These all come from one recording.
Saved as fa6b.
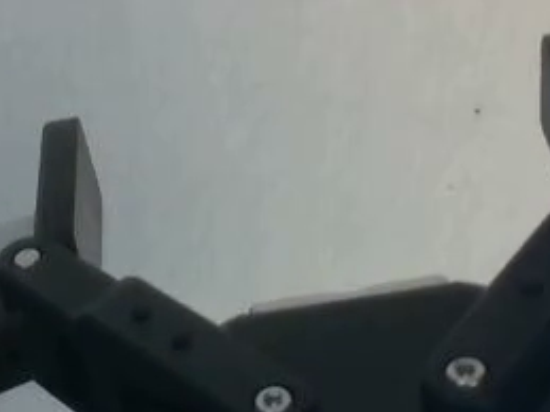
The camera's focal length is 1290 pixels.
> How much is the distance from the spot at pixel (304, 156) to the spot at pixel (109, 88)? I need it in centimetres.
That's roughly 7.5cm.
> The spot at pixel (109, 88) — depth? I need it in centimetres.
44.3cm.
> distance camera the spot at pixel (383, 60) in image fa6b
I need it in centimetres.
Roughly 44.6cm from the viewpoint.
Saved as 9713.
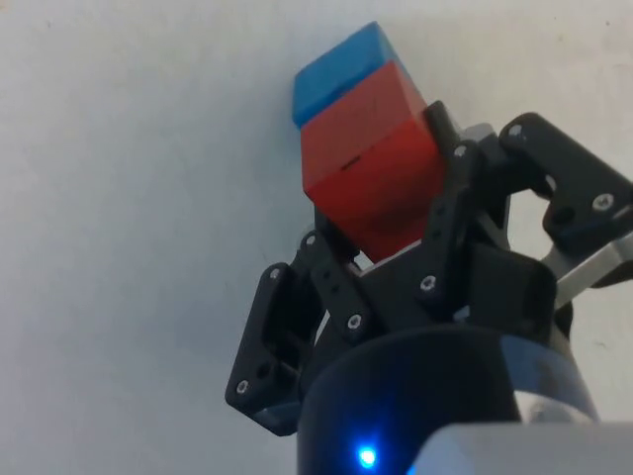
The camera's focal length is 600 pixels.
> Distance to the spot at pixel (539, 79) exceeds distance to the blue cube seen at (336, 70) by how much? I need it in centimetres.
The gap is 4.2cm.
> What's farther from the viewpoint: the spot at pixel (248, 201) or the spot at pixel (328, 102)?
Farther: the spot at pixel (248, 201)
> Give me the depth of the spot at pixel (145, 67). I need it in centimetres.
About 31.6cm from the camera.
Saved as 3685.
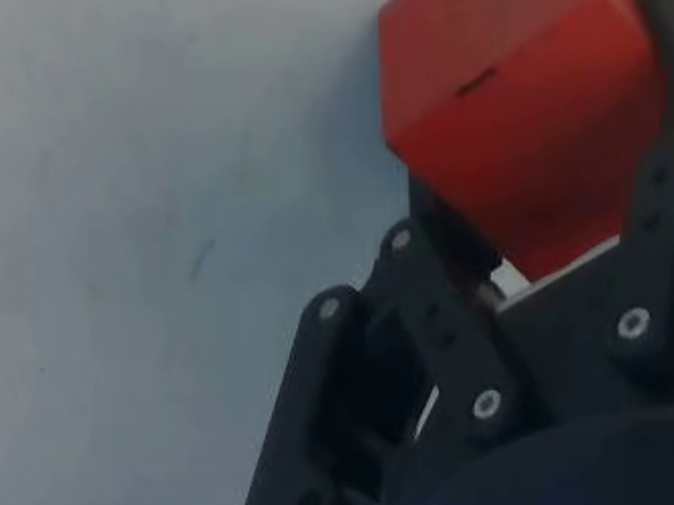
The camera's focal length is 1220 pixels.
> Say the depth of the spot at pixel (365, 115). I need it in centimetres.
The spot at pixel (365, 115) sits about 28.0cm away.
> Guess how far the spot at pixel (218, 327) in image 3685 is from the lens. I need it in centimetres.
It's roughly 32.0cm from the lens.
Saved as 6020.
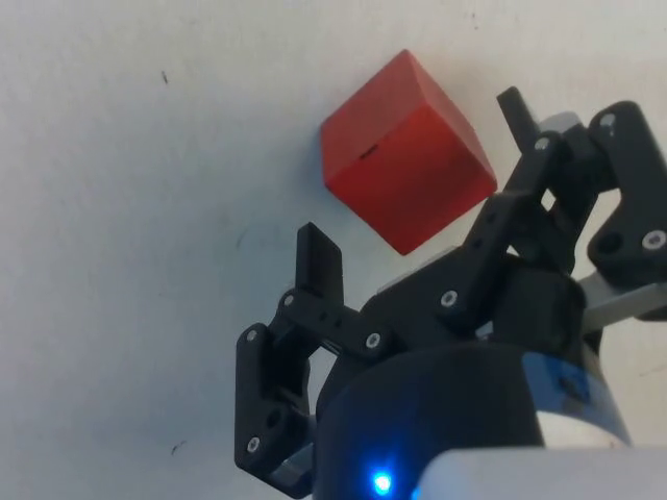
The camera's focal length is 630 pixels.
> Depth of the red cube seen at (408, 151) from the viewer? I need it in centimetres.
Its depth is about 22.9cm.
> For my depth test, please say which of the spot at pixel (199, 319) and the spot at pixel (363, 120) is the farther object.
The spot at pixel (199, 319) is further away.
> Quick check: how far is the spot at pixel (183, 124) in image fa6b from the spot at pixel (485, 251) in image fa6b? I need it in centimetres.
Just about 12.8cm.
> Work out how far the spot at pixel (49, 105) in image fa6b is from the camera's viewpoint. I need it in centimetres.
That's 44.5cm.
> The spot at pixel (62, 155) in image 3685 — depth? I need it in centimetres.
Its depth is about 28.6cm.
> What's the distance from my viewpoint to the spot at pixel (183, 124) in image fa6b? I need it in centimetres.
The spot at pixel (183, 124) in image fa6b sits about 45.4cm away.
